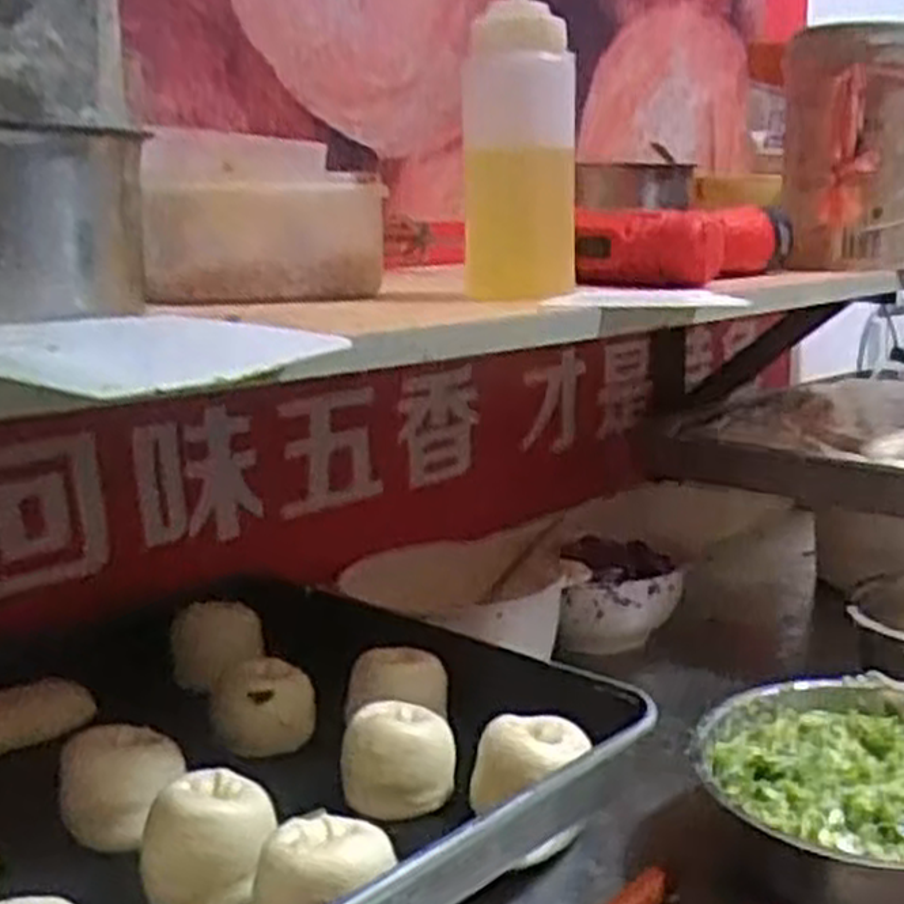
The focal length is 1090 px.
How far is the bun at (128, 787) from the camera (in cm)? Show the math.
Edges: (121, 724), (121, 853)
Real span: about 6.5 cm
Apparent span = 853 - 724 = 129 px
Distance = focal length * real span / apparent span = 1090 * 6.5 / 129 = 54.9 cm
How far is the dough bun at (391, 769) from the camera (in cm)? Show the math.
Edges: (397, 700), (397, 823)
Real span: about 6.5 cm
Apparent span = 823 - 700 = 123 px
Distance = focal length * real span / apparent span = 1090 * 6.5 / 123 = 57.6 cm
